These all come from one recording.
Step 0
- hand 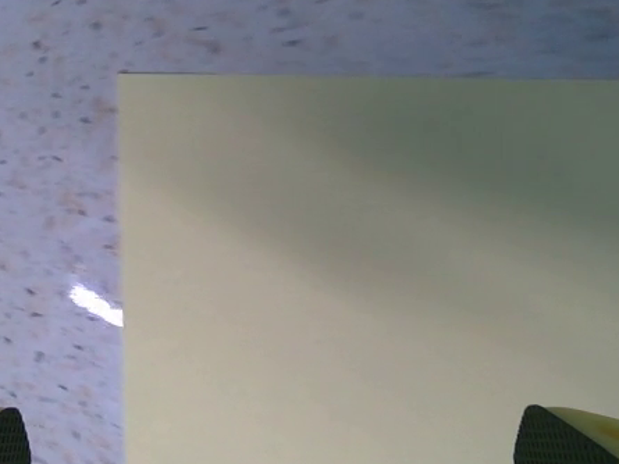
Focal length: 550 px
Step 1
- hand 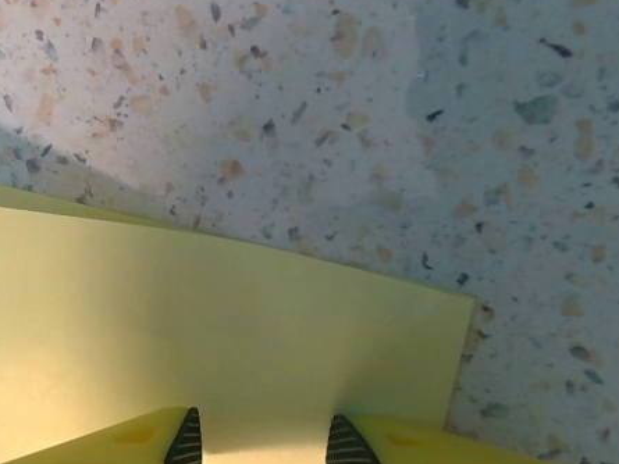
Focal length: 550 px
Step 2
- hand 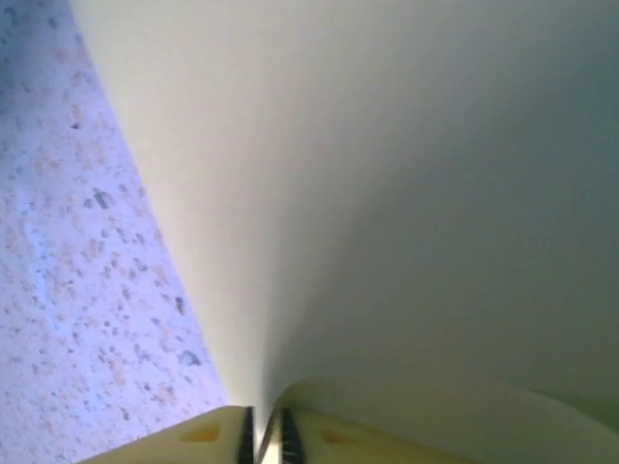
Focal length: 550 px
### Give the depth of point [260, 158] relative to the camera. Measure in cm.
Around 7.8 cm

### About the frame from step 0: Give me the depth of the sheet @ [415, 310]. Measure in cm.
Around 15.4 cm

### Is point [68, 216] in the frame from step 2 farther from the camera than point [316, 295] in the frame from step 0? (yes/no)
No

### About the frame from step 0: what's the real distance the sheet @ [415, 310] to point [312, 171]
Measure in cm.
Around 4.8 cm

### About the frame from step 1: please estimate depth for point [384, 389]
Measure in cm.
Around 8.6 cm

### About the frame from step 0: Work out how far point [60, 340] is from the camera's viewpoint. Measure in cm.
Around 16.8 cm

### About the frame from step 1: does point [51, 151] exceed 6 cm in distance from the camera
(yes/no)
Yes

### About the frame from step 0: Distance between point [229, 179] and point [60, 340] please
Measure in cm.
Around 7.7 cm

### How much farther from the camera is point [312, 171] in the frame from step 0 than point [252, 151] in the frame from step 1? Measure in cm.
6.9 cm

